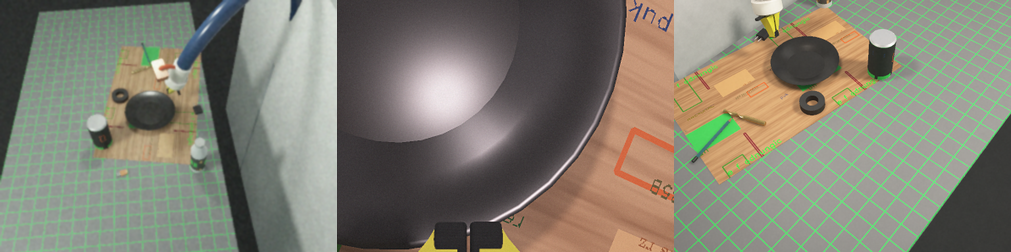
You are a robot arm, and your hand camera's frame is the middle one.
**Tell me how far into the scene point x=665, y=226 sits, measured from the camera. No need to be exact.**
26 centimeters from the camera.

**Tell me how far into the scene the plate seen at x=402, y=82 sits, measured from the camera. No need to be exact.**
21 centimeters from the camera.

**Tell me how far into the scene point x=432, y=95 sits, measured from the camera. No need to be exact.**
22 centimeters from the camera.

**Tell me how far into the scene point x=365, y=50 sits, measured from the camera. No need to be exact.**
21 centimeters from the camera.

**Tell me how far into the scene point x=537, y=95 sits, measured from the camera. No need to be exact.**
23 centimeters from the camera.

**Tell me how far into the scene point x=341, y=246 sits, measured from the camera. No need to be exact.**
21 centimeters from the camera.

